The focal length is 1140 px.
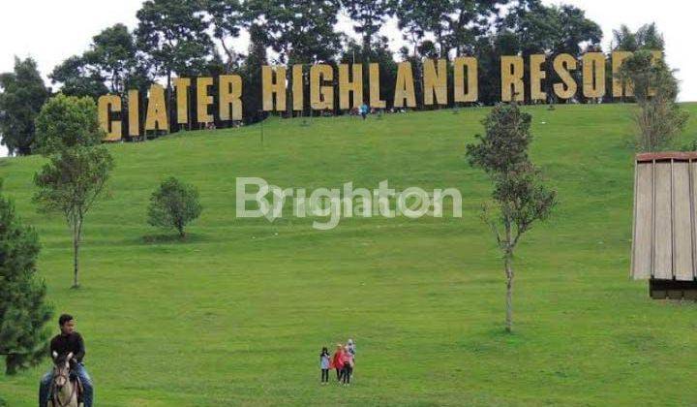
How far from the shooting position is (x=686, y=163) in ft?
50.3

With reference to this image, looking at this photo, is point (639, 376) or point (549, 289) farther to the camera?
point (549, 289)

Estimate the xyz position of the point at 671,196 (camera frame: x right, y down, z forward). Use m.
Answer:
(4.35, -0.10, 15.30)

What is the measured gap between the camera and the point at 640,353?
4547 cm

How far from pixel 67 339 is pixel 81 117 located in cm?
4579

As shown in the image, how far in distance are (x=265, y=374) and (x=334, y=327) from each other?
362 inches

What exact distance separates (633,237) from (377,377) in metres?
27.5

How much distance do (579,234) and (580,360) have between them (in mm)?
34860

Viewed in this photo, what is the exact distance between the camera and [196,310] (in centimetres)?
5609

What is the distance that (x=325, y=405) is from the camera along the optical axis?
1443 inches

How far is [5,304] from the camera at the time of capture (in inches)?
1200

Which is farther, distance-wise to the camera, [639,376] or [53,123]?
[53,123]

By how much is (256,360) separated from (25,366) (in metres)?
14.7

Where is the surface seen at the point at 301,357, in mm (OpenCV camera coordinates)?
(-1893, 6187, 45812)

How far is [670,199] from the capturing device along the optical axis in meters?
15.3

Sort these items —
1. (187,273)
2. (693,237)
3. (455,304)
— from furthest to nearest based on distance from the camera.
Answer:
1. (187,273)
2. (455,304)
3. (693,237)

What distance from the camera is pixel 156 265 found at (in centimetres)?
7044

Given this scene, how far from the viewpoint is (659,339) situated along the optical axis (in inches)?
1853

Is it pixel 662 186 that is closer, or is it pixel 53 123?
pixel 662 186

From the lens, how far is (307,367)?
44.0m

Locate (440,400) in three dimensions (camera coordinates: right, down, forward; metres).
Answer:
(3.07, 6.53, 37.69)

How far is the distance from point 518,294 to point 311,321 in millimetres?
12181

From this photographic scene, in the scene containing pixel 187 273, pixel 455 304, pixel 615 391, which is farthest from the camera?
pixel 187 273
